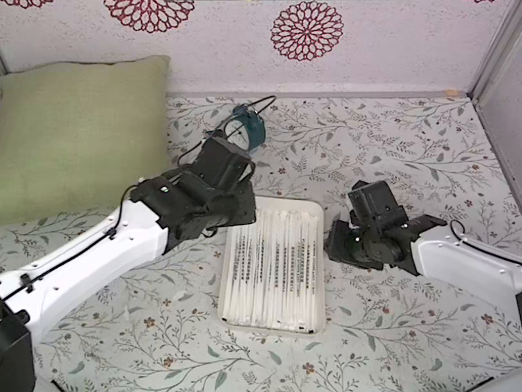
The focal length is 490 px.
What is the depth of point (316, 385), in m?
0.816
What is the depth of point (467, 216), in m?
1.021
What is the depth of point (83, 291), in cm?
49.6
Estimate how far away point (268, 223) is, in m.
1.001
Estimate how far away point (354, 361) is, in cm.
83.9
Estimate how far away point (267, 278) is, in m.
0.917
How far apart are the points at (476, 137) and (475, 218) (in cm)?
23.1
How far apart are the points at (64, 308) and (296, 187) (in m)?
0.672
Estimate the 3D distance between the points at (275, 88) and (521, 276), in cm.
83.6
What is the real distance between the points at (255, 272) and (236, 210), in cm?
25.2
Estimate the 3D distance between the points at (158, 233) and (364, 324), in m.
0.522
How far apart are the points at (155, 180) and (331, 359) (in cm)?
48.6
